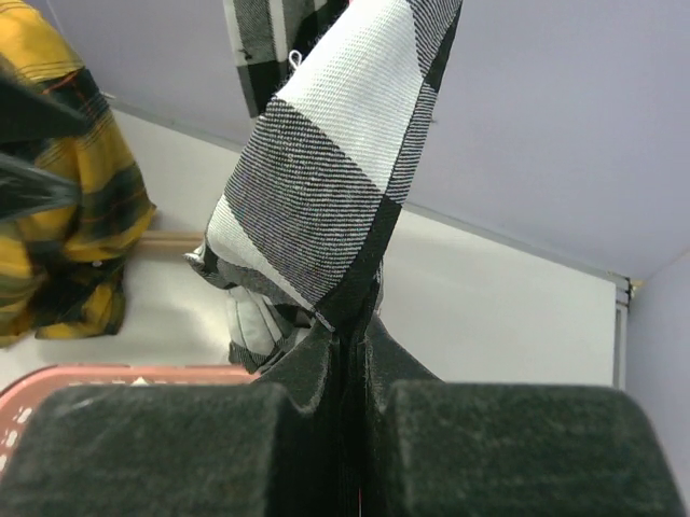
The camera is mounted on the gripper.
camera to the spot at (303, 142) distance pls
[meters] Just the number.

0.090

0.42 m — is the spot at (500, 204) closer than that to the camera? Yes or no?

No

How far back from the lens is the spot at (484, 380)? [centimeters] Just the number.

64.4

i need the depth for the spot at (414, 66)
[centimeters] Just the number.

9.7

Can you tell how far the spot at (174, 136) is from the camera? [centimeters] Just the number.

87.2

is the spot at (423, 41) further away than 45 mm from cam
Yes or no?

Yes

